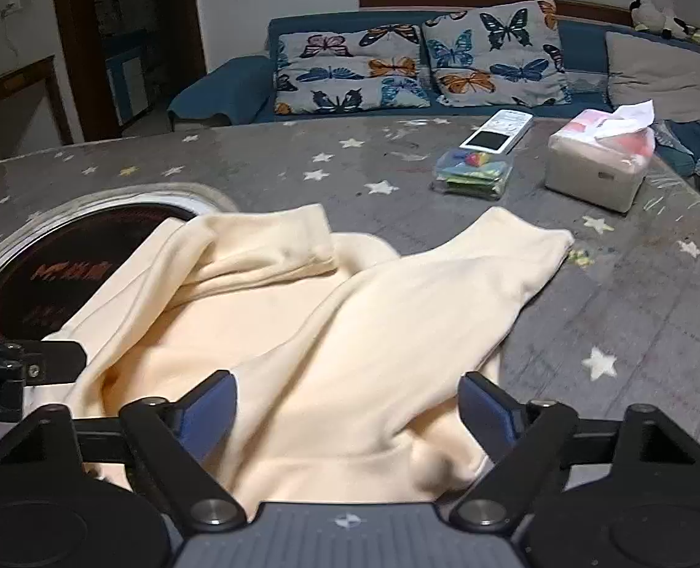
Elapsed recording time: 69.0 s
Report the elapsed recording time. The elapsed recording time is 69.0 seconds.
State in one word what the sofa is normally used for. Sitting
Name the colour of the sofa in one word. Blue
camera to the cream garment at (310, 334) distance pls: About 207mm
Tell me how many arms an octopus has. An octopus has eight arms.
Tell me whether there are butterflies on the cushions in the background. Yes, the cushions in the background have butterflies on them.
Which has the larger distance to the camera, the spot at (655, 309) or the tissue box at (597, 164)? The tissue box
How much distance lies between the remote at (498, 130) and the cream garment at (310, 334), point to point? About 388mm
